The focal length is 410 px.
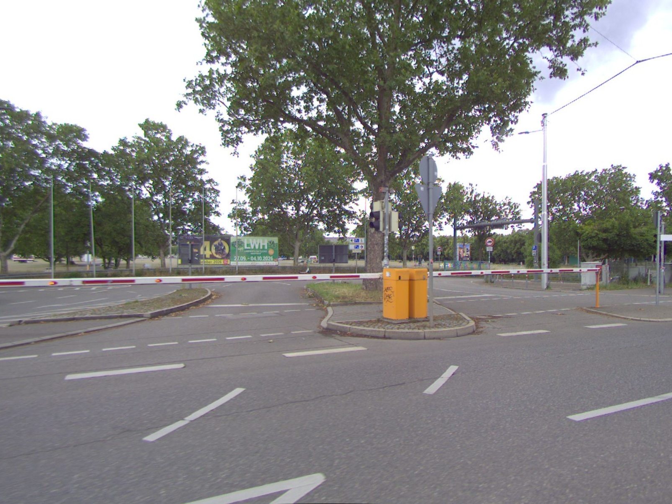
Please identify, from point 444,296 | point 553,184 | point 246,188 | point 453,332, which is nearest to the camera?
point 453,332

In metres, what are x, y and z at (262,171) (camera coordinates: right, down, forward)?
(-7.13, -7.44, 39.89)

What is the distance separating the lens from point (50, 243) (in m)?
39.4

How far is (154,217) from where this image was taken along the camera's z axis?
4341 cm

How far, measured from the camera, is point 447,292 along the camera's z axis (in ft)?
59.9

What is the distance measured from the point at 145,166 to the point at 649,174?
41.0 m

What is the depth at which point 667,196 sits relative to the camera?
2972 cm

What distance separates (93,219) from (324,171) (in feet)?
74.7

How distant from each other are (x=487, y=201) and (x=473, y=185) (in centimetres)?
358

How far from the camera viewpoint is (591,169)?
56.9 metres

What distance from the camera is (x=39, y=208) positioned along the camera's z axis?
37432 millimetres

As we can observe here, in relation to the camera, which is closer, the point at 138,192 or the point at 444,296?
the point at 444,296

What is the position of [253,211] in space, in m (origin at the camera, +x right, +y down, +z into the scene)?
(-8.64, -4.01, 42.94)

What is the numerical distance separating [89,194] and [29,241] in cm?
624

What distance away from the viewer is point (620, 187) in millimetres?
55445

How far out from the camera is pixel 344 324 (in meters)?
8.67

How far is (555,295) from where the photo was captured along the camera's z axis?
1739 centimetres

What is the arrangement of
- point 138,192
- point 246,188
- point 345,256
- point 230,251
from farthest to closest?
point 246,188 → point 230,251 → point 138,192 → point 345,256

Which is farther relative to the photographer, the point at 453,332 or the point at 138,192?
the point at 138,192

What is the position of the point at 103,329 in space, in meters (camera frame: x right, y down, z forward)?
(-4.81, 1.55, 8.48)

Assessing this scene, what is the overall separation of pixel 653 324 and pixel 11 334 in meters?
13.9

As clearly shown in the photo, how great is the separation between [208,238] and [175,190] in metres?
5.39

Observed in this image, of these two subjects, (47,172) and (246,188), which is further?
(246,188)
